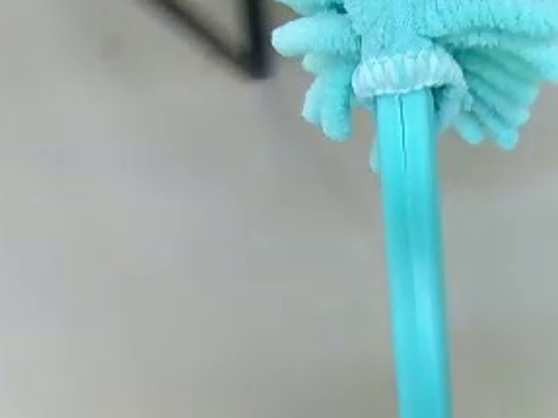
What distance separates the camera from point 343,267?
35.3 cm

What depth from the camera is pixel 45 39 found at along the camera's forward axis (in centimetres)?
39.7

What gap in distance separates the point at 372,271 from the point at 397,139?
9.08 inches

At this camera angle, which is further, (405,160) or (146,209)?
(146,209)

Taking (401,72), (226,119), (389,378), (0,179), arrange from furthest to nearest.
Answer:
(0,179), (226,119), (389,378), (401,72)

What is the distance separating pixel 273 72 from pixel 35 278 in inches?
6.97

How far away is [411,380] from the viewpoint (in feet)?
0.401

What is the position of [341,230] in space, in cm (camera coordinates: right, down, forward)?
(3.1, 1.1, 35.4)

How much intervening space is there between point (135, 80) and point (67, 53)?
49mm

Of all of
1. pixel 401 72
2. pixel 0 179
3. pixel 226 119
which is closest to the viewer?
pixel 401 72

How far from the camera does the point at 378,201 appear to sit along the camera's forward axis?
0.351 m

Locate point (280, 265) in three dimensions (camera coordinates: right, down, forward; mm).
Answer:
(1, 29, 361)

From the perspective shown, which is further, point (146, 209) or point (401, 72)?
point (146, 209)

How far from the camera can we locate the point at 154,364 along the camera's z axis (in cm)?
37.4

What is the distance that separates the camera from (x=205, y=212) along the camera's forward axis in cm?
37.1

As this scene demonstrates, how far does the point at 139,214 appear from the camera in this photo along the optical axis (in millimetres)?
379

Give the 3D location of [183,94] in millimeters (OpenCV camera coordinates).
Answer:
(-52, -62, 376)

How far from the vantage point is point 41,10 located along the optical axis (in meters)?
0.399

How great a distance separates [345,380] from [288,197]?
0.320 feet

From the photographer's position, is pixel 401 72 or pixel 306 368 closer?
pixel 401 72

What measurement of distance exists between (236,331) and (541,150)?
0.595ft

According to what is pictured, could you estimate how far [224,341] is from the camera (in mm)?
366

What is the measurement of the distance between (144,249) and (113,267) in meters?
0.021
